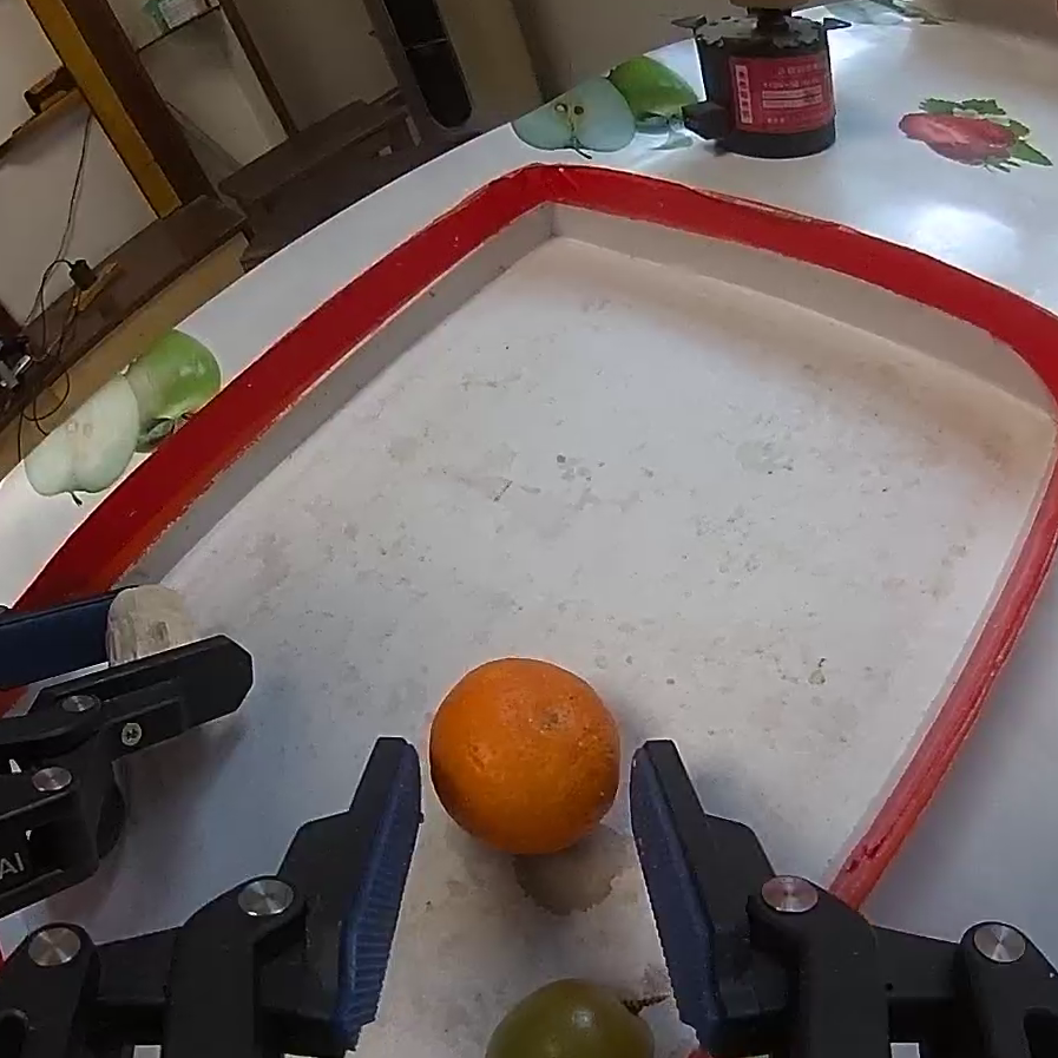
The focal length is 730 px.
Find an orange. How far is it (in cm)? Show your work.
Pixel: (523, 742)
Opposite edges: (436, 712), (612, 799)
Span in pixels = √((612 − 436)² + (799 − 712)²) = 196 px
Actual span ≈ 3.4 cm
Distance from the camera = focal length × actual span ÷ span in pixels = 730 × 3.4 ÷ 196 = 12.7 cm
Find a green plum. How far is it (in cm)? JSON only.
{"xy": [569, 1057], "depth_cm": 9.5}
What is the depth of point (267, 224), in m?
1.203
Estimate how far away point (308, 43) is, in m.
1.533
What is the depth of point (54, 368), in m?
1.373
